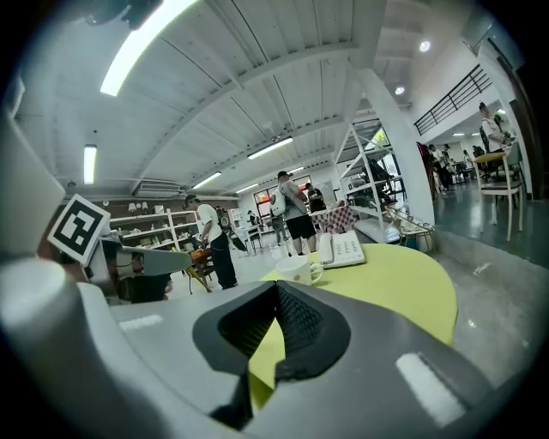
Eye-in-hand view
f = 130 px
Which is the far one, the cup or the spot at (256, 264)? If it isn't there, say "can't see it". the spot at (256, 264)
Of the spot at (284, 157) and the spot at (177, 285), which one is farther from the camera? the spot at (284, 157)
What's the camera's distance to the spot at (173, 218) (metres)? roughly 3.60 m
